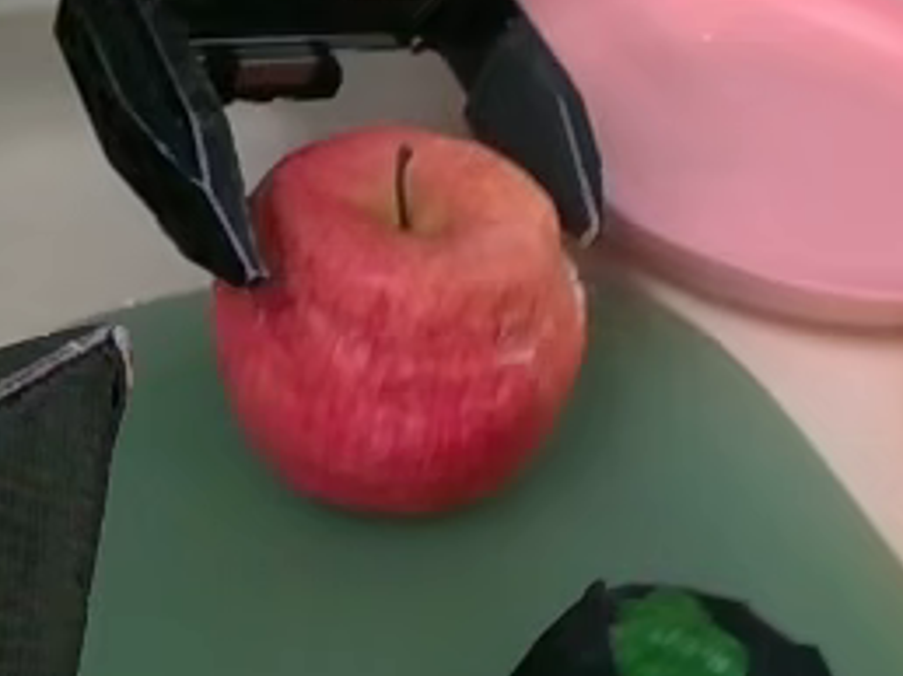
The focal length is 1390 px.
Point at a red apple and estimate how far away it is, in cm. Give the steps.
Location: (400, 366)
Edge pixels: (399, 127), (399, 513)
Apparent size = 513 - 127 = 386 px
Physical size ≈ 7.7 cm
Distance = focal length · physical size / apparent size = 1390 · 7.7 / 386 = 27.7 cm
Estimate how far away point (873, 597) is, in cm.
31.1
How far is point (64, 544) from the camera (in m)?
0.087
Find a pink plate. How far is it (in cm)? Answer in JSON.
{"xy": [827, 155], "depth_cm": 45.2}
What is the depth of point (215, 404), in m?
0.320
